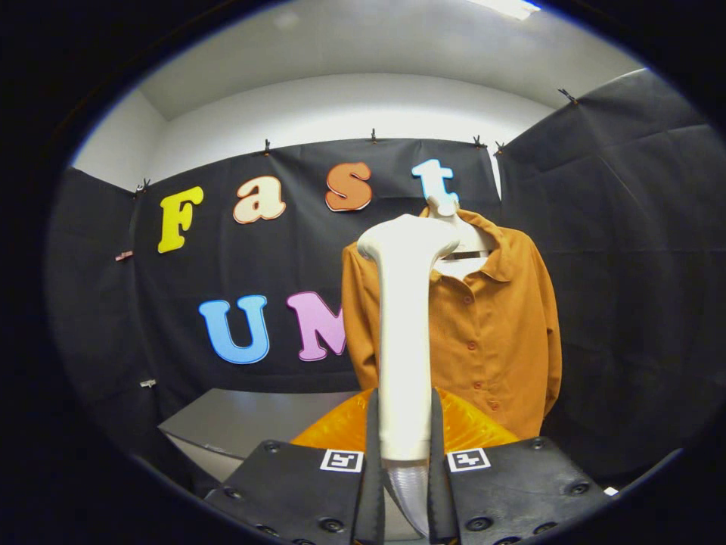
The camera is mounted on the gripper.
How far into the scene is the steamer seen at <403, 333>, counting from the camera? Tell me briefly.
0.130 metres, roughly.
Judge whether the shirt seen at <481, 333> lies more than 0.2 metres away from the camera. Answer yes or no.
yes
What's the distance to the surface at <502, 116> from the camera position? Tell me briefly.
Roughly 1.164 metres from the viewpoint.
